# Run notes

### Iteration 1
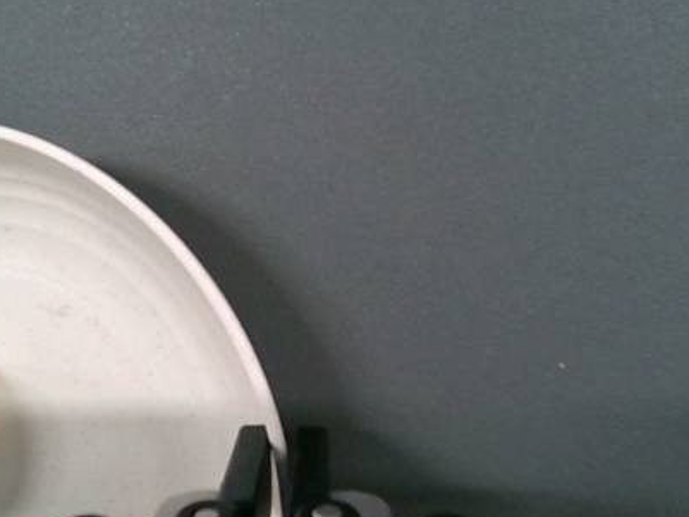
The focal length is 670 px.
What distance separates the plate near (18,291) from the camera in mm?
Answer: 182 mm

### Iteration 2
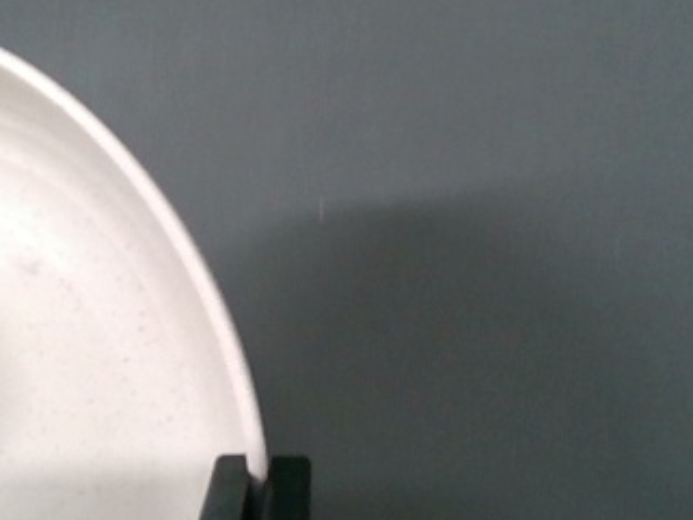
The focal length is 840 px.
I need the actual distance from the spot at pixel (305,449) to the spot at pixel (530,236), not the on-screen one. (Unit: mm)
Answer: 118 mm
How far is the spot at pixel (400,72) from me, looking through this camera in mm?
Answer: 310 mm
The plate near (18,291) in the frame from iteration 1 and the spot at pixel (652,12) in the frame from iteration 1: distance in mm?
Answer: 179 mm
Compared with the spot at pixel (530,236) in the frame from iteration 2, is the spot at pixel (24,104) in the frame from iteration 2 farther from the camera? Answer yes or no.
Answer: no
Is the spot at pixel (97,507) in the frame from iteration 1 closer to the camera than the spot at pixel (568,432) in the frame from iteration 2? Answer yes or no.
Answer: yes
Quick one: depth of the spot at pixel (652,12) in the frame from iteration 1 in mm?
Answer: 156 mm
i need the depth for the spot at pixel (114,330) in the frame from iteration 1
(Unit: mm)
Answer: 178 mm
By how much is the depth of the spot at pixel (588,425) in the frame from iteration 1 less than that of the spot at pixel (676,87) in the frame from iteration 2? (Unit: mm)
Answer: 123 mm
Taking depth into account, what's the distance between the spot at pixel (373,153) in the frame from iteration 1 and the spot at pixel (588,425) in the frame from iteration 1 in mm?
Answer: 84 mm
